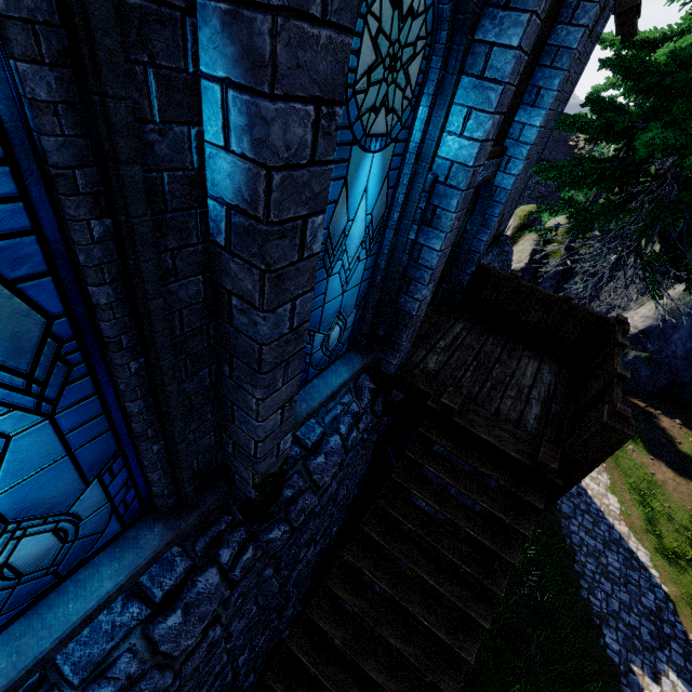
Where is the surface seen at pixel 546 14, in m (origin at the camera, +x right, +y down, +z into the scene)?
(2.48, -4.09, 4.27)

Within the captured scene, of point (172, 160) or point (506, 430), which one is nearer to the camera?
point (172, 160)

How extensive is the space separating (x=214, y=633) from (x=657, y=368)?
25341 millimetres

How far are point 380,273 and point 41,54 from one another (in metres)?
3.41

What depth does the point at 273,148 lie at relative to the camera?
140 centimetres

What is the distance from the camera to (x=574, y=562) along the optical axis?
12.1m

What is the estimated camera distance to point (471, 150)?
11.8ft

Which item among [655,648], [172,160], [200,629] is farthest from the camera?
[655,648]

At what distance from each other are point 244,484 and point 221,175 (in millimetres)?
2625

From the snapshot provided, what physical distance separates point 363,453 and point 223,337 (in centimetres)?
433

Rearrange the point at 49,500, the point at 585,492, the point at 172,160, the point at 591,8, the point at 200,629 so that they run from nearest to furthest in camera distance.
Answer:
the point at 172,160 → the point at 49,500 → the point at 200,629 → the point at 591,8 → the point at 585,492

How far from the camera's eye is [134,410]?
202 cm

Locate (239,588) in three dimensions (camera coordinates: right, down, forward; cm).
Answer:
(-111, 253, 360)

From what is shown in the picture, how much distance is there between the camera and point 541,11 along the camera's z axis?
3047 millimetres

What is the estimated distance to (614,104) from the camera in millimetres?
7809

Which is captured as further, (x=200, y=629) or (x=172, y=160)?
(x=200, y=629)

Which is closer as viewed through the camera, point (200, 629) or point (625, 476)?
point (200, 629)

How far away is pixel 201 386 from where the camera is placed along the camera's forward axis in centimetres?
243

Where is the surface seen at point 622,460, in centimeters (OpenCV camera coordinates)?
(1292, 534, 1619)

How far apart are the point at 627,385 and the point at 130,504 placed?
2577cm

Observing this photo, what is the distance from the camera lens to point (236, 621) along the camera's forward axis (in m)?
3.82

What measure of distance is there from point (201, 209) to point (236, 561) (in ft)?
11.2

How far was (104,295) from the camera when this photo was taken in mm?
1541
